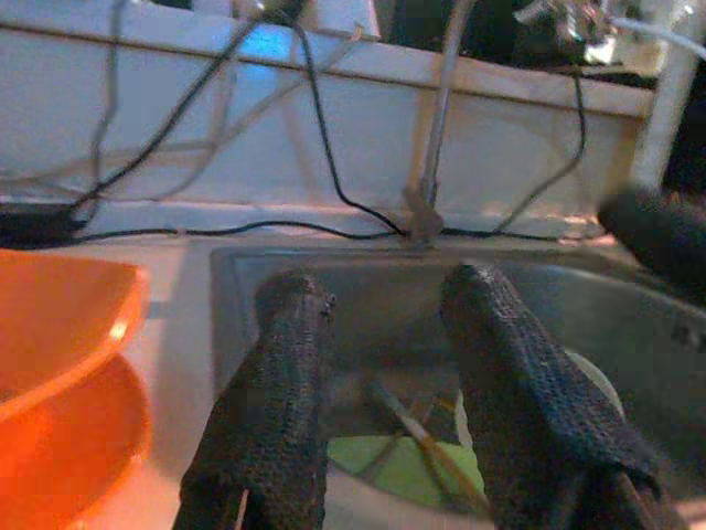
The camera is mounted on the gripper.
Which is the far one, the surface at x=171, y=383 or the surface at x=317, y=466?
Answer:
the surface at x=171, y=383
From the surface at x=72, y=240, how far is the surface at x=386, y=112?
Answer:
~38.5cm
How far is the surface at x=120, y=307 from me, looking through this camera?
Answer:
~19.9cm
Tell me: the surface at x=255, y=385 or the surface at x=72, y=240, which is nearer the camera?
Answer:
the surface at x=255, y=385
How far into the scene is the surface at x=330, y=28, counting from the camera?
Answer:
~46.8cm
